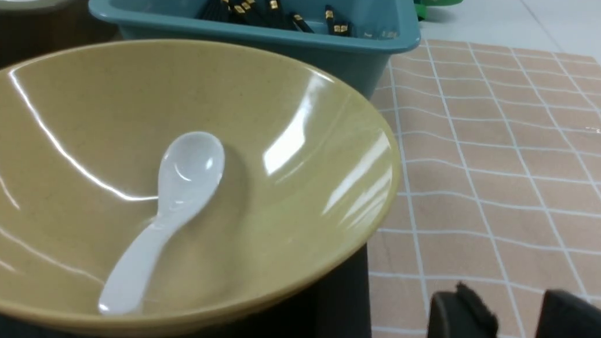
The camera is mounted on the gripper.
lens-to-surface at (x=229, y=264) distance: 28.1 cm
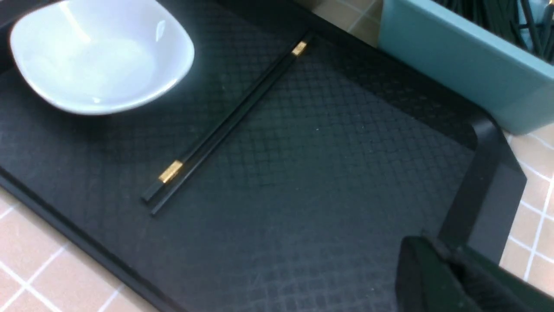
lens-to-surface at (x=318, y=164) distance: 33.1 cm
